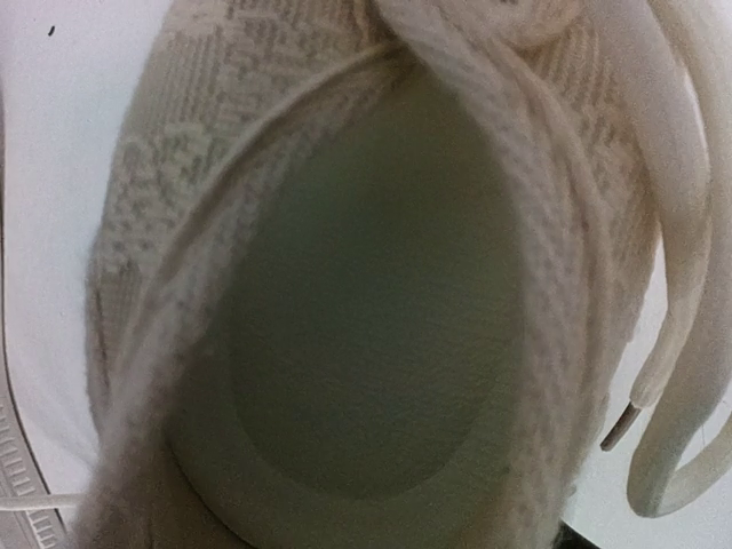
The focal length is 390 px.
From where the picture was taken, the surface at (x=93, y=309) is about 10.8 centimetres away.
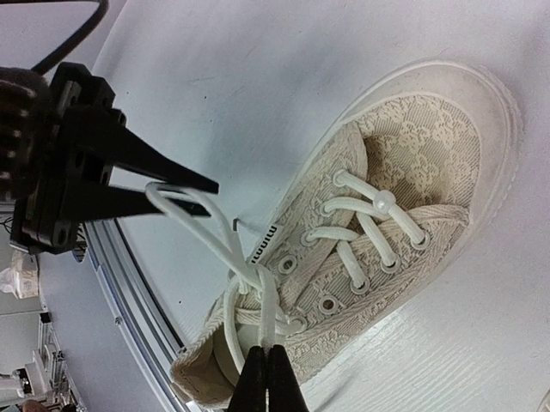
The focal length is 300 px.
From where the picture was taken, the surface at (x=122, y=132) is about 12.9 centimetres away.
